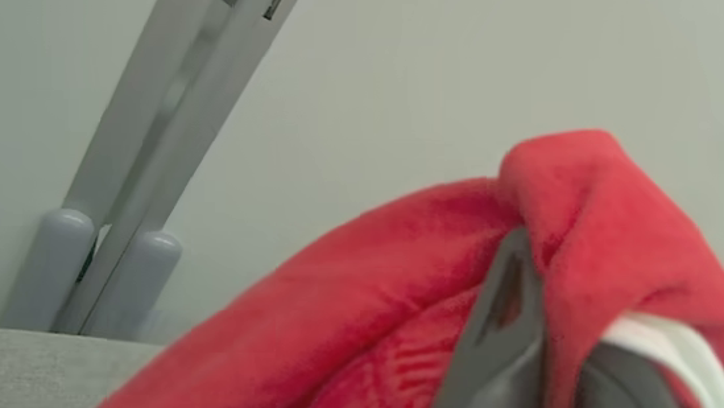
What's the camera depth reading for the spot at pixel [144, 53]? No need to be exact. Don't use digits.
Answer:
fifty-five centimetres
What's the camera depth reading for the spot at pixel [650, 0]? No need to be exact. Don't use digits.
Answer:
fifty-six centimetres
What's the camera depth reading for the spot at pixel [174, 83]? No need to be exact. Don't use digits.
Answer:
fifty-seven centimetres
What's the camera depth reading for the spot at pixel [48, 168]? No need to be exact. Don't use digits.
Answer:
sixty centimetres
What's the camera depth reading for the spot at pixel [54, 321]? No need to be exact. Don't use digits.
Answer:
sixty-eight centimetres
What's the camera depth reading for the spot at pixel [689, 151]? No need to be exact. Don't use digits.
Answer:
sixty-eight centimetres
camera to the spot at pixel [567, 40] distance pls
No need to be exact. Don't use digits.
Answer:
fifty-eight centimetres
